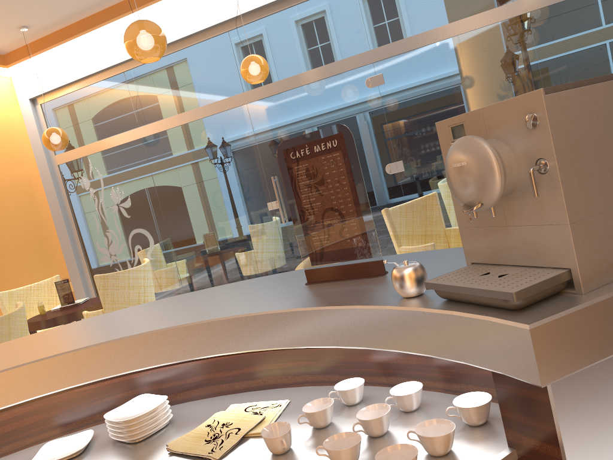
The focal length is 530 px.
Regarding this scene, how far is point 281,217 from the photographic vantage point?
6.67 m

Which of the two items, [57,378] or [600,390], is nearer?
[600,390]

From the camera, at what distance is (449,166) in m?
0.96

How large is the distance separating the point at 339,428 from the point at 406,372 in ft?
0.75

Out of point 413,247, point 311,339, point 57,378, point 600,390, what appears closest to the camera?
point 600,390

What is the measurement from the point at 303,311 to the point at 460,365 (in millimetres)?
378

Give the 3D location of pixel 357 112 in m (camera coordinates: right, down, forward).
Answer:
(0.59, -1.36, 6.12)

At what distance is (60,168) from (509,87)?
6153 millimetres

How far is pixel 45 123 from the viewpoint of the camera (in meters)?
7.70

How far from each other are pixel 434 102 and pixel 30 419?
16.9ft

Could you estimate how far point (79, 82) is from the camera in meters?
7.37

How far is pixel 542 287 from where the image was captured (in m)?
0.85

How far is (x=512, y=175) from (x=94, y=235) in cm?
765

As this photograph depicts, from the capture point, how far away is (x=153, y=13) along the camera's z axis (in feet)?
21.7

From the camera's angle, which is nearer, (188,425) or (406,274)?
(406,274)

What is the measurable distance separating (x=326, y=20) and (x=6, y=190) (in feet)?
15.9

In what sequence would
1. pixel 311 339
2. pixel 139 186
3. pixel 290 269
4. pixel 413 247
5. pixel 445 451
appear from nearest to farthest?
pixel 445 451
pixel 311 339
pixel 413 247
pixel 290 269
pixel 139 186

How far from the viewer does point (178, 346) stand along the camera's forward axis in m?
1.42

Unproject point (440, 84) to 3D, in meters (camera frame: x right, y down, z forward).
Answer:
(1.46, -1.57, 5.75)

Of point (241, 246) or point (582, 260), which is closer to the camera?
point (582, 260)

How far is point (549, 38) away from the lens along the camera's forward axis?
17.5 feet

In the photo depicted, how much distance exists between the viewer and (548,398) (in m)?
0.88

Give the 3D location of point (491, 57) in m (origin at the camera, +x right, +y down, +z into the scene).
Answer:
(1.93, -1.80, 5.54)
